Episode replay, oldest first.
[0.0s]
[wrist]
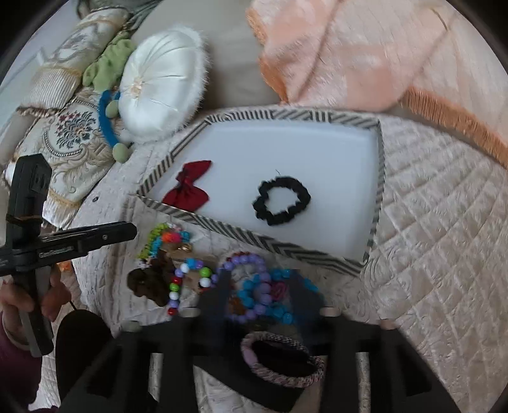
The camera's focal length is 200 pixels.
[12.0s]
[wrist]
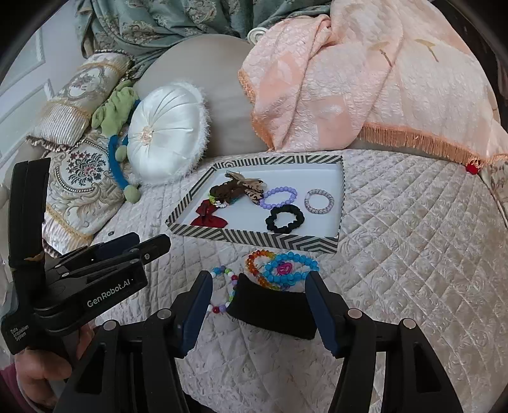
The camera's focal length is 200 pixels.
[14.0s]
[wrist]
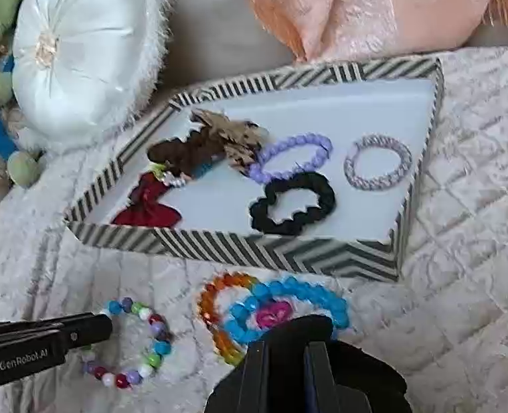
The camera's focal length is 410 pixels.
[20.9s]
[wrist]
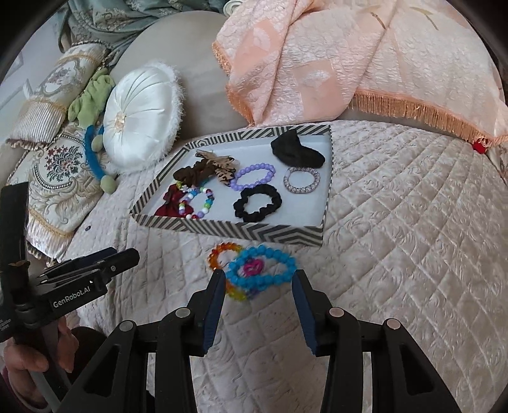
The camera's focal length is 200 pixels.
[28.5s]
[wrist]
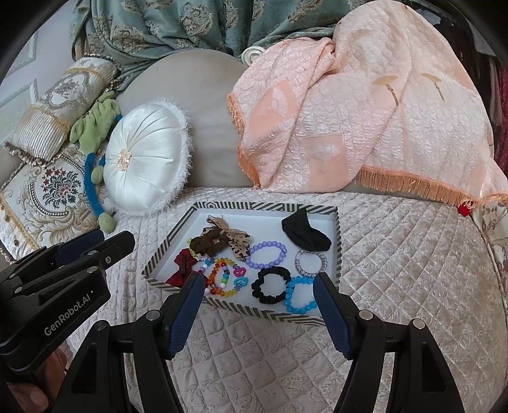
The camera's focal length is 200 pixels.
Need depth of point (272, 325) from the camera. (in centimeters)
24.6 cm
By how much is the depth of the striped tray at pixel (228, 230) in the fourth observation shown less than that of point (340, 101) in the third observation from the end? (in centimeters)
18.0 cm
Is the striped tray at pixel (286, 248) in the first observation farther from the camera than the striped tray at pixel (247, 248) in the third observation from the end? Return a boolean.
false
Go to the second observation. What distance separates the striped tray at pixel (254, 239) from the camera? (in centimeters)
29.8 cm
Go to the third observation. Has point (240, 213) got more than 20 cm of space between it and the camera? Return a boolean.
true
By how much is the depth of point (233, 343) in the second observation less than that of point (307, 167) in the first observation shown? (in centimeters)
3.8 cm
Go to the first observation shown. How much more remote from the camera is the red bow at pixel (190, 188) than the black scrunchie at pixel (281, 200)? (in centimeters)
5.2 cm
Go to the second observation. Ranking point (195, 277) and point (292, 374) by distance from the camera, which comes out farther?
point (195, 277)
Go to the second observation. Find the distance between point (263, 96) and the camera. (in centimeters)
44.4 cm
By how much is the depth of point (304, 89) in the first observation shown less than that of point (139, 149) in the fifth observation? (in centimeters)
12.9 cm
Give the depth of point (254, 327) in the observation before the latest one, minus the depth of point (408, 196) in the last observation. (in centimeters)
-22.8 cm
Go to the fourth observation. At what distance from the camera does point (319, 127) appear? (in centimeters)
30.6 cm
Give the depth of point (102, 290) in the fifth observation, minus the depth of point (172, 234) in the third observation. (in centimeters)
-22.2 cm
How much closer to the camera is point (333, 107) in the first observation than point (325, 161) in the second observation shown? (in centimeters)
6.3 cm
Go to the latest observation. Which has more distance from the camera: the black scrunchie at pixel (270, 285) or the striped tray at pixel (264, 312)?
the black scrunchie
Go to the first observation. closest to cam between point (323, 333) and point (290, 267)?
point (323, 333)
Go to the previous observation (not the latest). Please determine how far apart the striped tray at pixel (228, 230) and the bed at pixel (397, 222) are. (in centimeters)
20.4 cm
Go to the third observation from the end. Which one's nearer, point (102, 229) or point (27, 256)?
point (102, 229)
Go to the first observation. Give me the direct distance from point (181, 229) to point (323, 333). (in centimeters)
22.4 cm
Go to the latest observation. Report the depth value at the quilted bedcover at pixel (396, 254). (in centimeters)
28.8 cm
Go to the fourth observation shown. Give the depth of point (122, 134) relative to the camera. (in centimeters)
46.2 cm
